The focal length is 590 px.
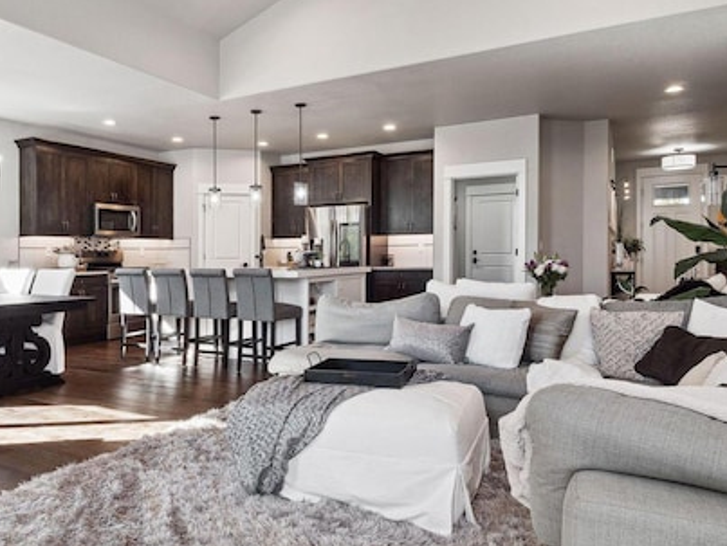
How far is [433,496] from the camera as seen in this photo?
245cm

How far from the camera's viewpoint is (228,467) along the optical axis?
2.96 metres

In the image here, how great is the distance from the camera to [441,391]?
9.30 ft

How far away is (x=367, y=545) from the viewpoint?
2.28 metres

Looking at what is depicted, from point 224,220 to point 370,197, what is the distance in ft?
7.54

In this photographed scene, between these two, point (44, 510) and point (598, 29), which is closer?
point (44, 510)

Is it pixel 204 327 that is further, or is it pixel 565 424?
pixel 204 327

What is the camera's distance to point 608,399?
1415 millimetres

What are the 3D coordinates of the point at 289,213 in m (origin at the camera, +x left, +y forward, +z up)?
(1.23, 9.52, 0.98)

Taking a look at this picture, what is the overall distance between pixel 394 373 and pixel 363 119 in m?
5.01

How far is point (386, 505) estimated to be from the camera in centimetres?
252

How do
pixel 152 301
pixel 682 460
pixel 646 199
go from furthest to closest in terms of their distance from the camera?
1. pixel 646 199
2. pixel 152 301
3. pixel 682 460

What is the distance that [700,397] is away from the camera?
143 cm

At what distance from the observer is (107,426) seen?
12.1 ft

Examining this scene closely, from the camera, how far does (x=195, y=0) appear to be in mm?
5271

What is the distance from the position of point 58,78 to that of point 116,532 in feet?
14.5

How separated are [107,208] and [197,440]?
5.29 meters

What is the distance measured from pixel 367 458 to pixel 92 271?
6019 mm

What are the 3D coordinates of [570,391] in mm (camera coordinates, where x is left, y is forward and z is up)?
(-467, 1443, -271)

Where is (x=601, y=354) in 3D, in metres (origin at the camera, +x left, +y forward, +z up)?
(-1.37, 3.69, -0.47)

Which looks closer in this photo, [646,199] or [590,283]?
[590,283]

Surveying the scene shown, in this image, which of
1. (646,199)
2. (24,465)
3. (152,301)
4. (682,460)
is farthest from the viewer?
(646,199)

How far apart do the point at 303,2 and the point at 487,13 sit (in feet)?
6.04
